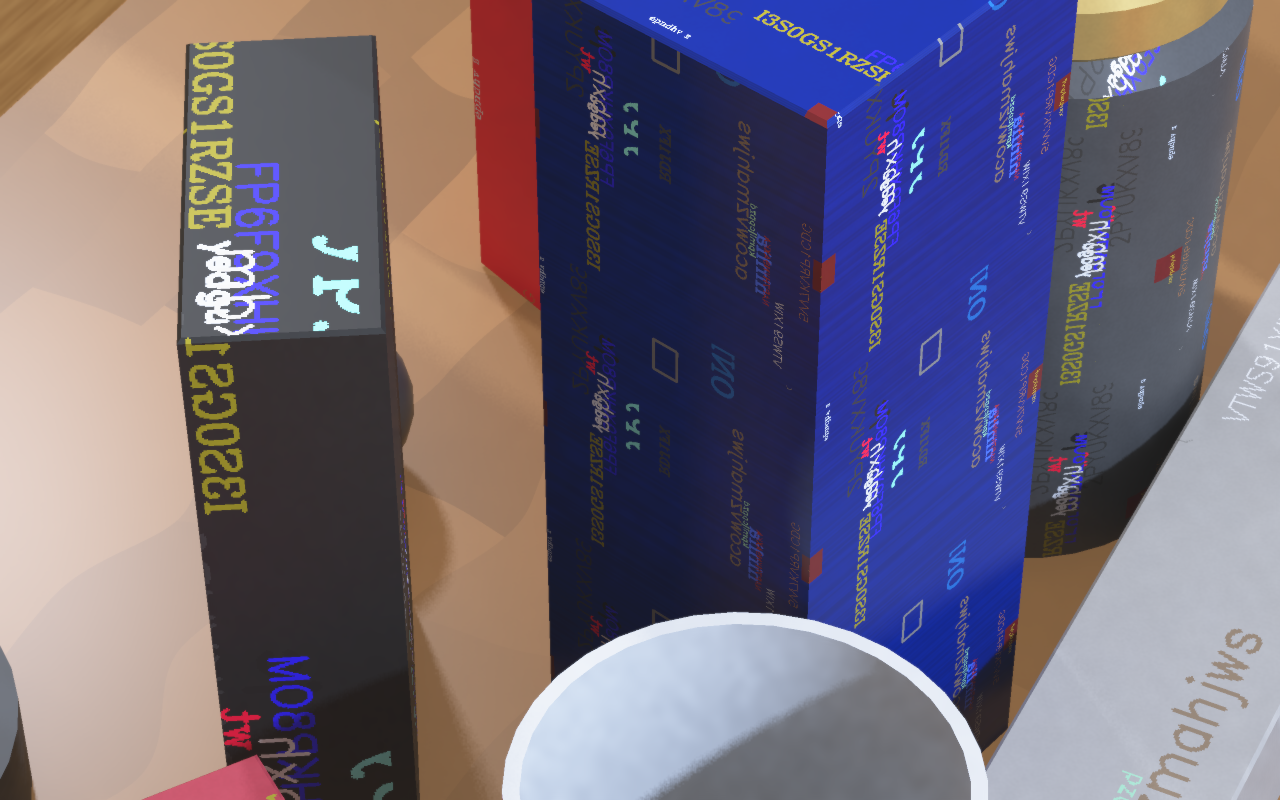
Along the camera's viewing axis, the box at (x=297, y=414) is 63.1 centimetres out.
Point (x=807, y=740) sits 67.3 centimetres from the camera.
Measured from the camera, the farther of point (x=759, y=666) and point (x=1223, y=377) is point (x=1223, y=377).
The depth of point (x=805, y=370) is 62.1 centimetres.
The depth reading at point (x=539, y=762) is 64.4 centimetres.
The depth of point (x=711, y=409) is 64.6 centimetres.
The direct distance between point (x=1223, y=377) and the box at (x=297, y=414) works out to 24.1 centimetres.
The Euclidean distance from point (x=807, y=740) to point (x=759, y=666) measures 2.0 centimetres.
